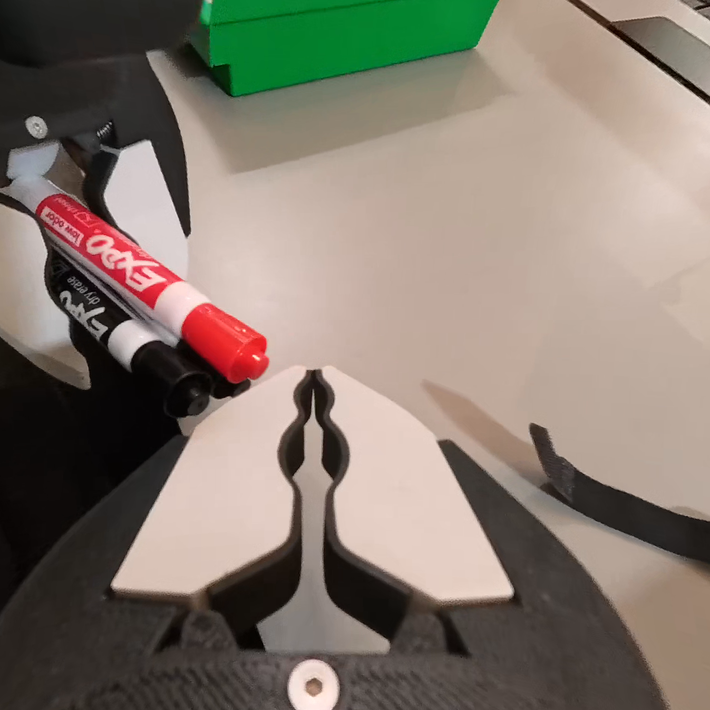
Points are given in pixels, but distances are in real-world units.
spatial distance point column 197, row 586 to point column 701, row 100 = 0.633 meters
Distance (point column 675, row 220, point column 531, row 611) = 0.399 meters
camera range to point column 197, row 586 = 0.060 meters
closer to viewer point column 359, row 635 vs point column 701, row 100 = point column 359, row 635
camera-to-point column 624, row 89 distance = 0.474 meters
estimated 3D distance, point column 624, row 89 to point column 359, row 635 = 0.549 meters
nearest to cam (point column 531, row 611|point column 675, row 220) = point column 531, row 611
